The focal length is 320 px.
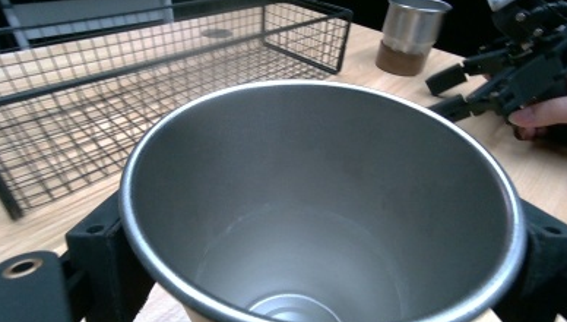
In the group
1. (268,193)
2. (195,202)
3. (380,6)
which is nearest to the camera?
(195,202)

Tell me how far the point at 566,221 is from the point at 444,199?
0.242m

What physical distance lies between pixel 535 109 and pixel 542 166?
5.6 centimetres

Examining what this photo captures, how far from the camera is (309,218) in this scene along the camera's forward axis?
4.99 inches

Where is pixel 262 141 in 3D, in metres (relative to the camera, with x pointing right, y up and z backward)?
(-0.007, 0.006, -0.102)

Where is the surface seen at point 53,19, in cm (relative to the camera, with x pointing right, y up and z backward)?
(-108.7, 66.6, -146.0)

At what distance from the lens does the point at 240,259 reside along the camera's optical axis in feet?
0.414

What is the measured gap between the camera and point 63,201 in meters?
0.218

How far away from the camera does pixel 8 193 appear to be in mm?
192

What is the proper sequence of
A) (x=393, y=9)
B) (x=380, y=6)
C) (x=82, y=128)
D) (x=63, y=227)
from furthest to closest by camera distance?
(x=380, y=6) > (x=393, y=9) > (x=82, y=128) > (x=63, y=227)

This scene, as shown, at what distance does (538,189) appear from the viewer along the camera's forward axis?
0.899 feet

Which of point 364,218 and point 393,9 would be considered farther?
point 393,9

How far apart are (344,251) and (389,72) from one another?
372 mm

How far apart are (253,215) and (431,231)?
6.2 centimetres

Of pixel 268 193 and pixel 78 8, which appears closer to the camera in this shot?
pixel 268 193

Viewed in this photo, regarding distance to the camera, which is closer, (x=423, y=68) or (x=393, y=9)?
(x=393, y=9)

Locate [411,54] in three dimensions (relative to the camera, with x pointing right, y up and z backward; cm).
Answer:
(16.6, 13.8, -41.8)

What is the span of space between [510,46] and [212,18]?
1.517ft

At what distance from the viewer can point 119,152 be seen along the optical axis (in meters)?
0.263

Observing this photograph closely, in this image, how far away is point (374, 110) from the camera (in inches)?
3.69

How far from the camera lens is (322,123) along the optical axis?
0.100 meters

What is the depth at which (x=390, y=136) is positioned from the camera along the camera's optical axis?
0.094 meters
